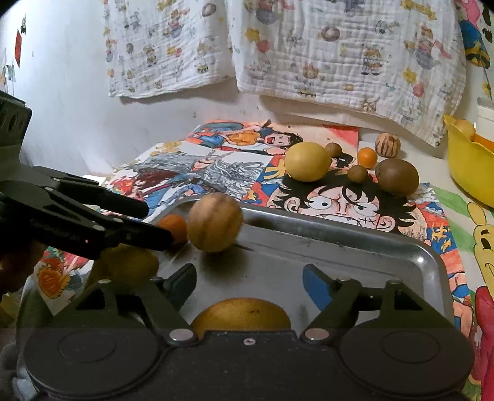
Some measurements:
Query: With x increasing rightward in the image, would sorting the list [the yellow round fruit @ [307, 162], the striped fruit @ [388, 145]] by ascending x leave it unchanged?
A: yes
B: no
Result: A
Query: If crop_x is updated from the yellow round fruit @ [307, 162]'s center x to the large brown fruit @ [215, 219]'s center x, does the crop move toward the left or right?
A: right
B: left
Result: B
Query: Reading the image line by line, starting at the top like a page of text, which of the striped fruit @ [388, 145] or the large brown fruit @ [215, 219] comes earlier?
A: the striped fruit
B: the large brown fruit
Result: A
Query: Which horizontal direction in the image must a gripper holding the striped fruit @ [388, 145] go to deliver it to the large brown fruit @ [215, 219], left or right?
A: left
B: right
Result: A
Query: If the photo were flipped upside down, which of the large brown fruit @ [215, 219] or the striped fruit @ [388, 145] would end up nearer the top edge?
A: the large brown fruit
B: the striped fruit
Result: A
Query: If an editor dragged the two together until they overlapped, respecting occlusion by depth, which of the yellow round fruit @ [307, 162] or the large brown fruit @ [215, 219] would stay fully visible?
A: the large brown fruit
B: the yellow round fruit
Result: A
